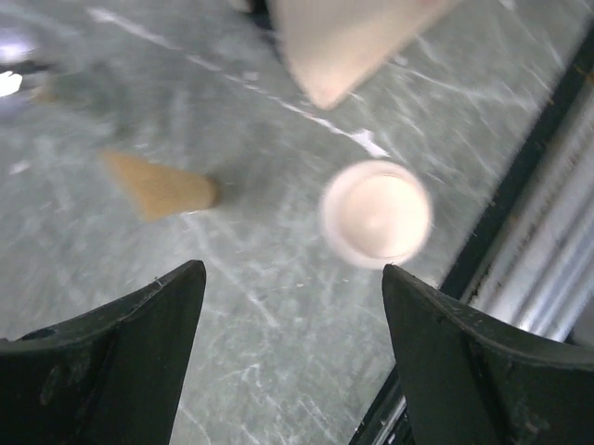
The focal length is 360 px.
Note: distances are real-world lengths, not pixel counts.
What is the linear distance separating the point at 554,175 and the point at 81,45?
18.68 inches

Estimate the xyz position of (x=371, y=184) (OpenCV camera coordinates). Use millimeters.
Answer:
(40, -22, 193)

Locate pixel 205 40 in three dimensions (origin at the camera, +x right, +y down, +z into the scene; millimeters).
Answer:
(-88, -179, 350)

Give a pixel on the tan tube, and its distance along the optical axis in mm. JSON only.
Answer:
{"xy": [158, 184], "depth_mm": 251}

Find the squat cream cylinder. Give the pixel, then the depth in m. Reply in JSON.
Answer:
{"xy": [377, 213], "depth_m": 0.192}

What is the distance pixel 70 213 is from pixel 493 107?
0.427 metres

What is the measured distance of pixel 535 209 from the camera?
33.5 cm

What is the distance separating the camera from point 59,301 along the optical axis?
1.238 ft

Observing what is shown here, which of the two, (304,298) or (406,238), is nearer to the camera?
(406,238)

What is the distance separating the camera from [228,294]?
1.187 ft

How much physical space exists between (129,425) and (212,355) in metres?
0.293

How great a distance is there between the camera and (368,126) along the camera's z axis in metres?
0.342

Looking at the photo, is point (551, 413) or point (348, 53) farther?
point (348, 53)

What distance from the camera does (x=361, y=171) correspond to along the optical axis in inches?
8.46

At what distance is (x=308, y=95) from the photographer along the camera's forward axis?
339 millimetres

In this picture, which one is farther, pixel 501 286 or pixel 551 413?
pixel 501 286

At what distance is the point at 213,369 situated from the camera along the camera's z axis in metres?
0.368

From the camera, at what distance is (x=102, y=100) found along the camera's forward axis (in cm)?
35.1

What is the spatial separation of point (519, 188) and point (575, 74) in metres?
0.113
